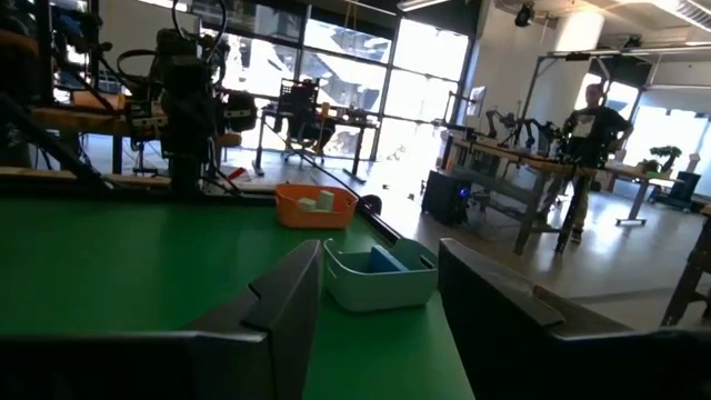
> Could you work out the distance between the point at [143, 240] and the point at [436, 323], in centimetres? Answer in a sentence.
The vector from the point at [143, 240] to the point at [436, 323] has a length of 42.1 cm.
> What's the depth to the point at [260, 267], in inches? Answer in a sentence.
The estimated depth of the point at [260, 267] from the camera is 19.8 in.
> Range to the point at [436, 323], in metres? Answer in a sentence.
Along the camera's viewing axis, the point at [436, 323] is 0.440 m out.
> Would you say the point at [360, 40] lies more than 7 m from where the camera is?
No
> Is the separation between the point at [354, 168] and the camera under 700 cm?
Yes
